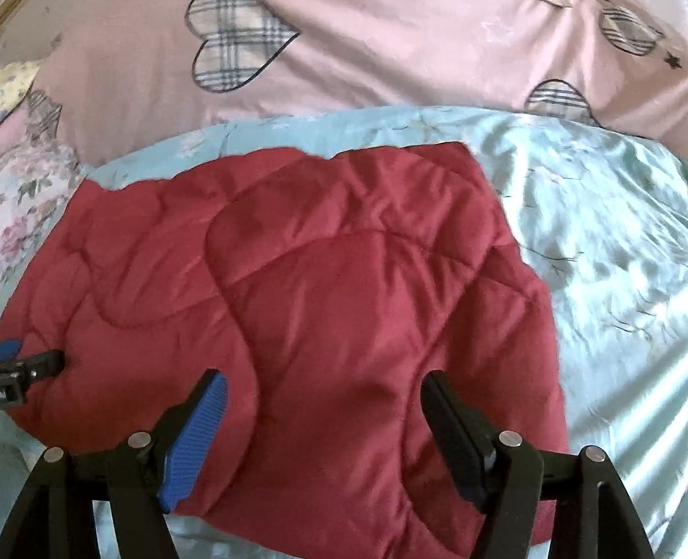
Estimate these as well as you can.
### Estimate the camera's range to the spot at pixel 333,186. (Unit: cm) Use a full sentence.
The range from the camera to the spot at pixel 333,186 is 20.2 cm.

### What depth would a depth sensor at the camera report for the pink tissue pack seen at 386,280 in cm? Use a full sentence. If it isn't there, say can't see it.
can't see it

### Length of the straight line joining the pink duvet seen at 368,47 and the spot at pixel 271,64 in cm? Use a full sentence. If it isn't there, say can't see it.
A straight line from the pink duvet seen at 368,47 to the spot at pixel 271,64 would be 15.9 cm long.

